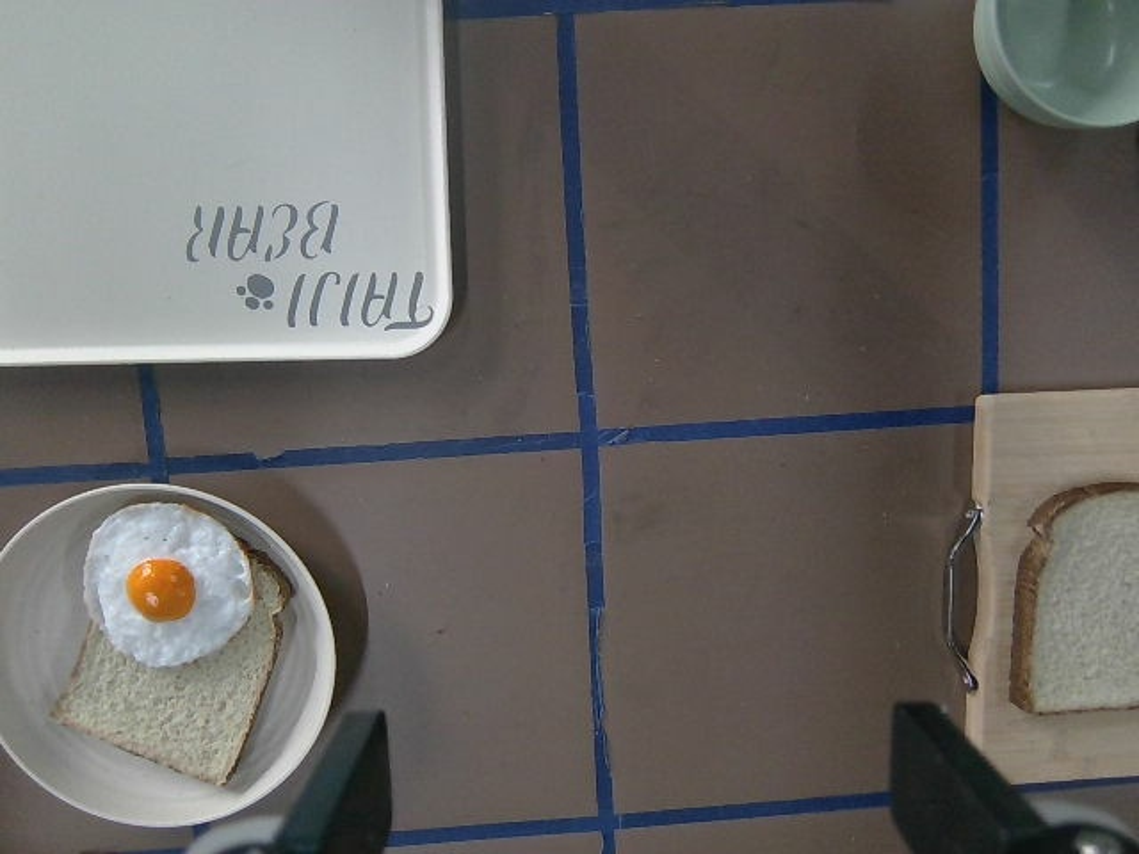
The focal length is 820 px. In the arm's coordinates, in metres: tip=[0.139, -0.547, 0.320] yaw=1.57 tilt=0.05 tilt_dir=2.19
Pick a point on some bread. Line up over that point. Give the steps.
Bread: at (1077, 573)
Where the gripper would land: (575, 491)
Error right in the image ≈ 0.287 m
Error up in the image ≈ -0.053 m
Image right, in the arm's axes = (cos(yaw), sin(yaw)) = (cos(1.57), sin(1.57)) = (0.001, 1.000)
Image up, in the arm's axes = (-sin(yaw), cos(yaw)) = (-1.000, 0.001)
Move = error right × image right + error up × image up = 0.287 × (0.001, 1.000) + (-0.053) × (-1.000, 0.001) = (0.053, 0.287) m
Goal = tip + move = (0.139, -0.547) + (0.053, 0.287) = (0.192, -0.260) m
Distance to move = √(0.053² + 0.287²) = 0.292 m
Lined up before moving (within 0.02 m)? 0.292 ≥ 0.02, so no
